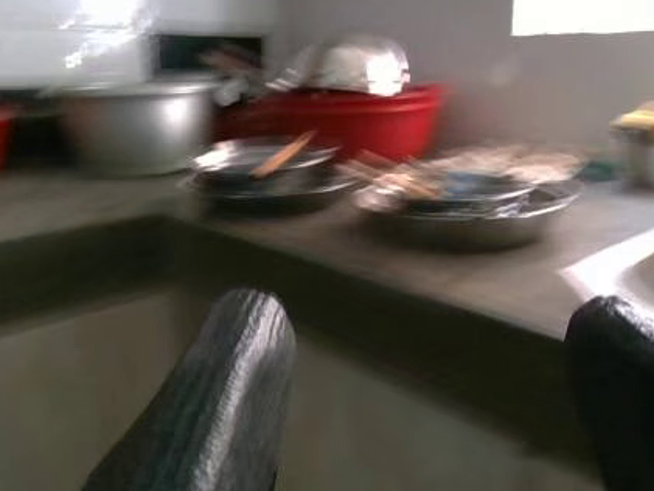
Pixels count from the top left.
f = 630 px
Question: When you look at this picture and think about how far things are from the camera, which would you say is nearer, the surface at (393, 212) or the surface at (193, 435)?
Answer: the surface at (193, 435)

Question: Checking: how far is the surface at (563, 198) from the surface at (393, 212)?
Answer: 15.8 centimetres

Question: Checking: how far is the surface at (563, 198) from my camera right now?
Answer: 53.9 centimetres

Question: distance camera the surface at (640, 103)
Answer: 82.4 centimetres

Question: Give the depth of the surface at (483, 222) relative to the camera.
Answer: 47.7 centimetres

